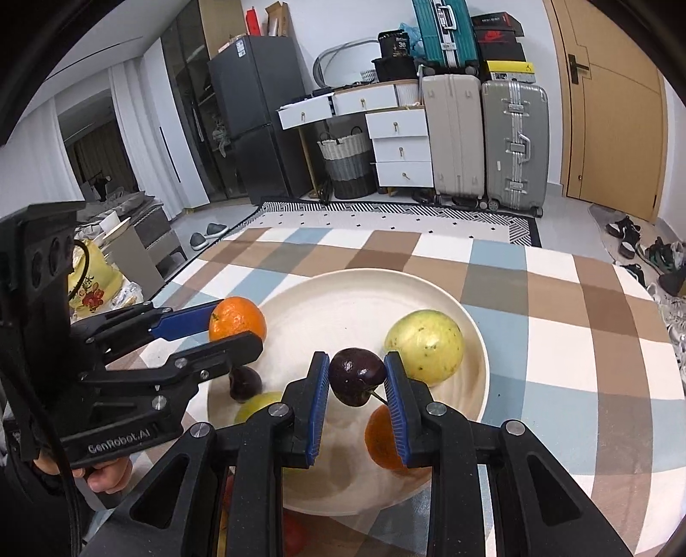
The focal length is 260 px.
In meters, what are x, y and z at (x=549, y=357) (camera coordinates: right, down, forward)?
(0.156, 0.050, 0.165)

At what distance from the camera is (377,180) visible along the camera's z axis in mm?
1803

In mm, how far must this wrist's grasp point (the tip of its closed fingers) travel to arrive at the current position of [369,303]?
117

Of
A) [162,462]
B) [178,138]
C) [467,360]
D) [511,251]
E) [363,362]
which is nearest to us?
[162,462]

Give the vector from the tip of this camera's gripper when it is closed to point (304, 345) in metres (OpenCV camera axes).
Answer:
(-0.046, 0.007, 0.095)

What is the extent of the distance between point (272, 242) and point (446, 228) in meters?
1.15

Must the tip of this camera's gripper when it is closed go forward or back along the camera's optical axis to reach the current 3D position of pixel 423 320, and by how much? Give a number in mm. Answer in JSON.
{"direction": "forward", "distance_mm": 25}

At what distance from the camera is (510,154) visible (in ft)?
3.58

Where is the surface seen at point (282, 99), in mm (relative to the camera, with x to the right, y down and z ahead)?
(-565, -1516, 1553)

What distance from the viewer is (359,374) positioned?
0.373 feet

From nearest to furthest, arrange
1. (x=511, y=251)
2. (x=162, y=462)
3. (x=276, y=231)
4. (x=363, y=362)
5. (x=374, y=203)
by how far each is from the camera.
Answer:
(x=162, y=462) < (x=363, y=362) < (x=511, y=251) < (x=276, y=231) < (x=374, y=203)

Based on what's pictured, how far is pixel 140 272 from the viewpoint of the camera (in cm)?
103.0

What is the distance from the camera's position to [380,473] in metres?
0.13

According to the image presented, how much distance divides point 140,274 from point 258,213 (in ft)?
3.90

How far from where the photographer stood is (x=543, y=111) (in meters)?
0.83

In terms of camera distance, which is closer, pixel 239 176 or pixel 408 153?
pixel 408 153

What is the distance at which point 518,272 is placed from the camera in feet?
0.81

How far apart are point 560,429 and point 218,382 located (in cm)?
25.9

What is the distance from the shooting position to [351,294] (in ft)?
0.82

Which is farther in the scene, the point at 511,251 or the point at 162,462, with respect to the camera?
the point at 511,251

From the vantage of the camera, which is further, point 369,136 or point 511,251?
point 369,136

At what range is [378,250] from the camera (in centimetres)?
32.5

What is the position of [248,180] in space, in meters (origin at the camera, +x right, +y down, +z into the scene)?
(-0.981, -1.047, 2.086)

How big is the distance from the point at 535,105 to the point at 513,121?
0.17 metres

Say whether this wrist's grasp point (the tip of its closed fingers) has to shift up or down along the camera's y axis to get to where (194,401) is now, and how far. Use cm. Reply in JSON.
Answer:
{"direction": "down", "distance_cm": 6.4}

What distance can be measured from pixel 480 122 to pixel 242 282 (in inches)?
56.51

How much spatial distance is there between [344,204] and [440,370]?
1.78 m
